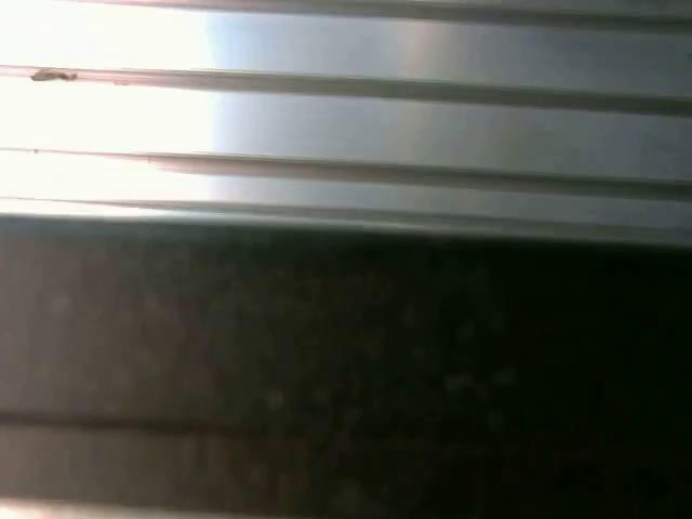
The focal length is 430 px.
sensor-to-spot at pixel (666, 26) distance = 0.196 m
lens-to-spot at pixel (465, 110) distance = 0.195 m
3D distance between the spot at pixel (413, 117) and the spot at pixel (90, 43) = 0.158 m
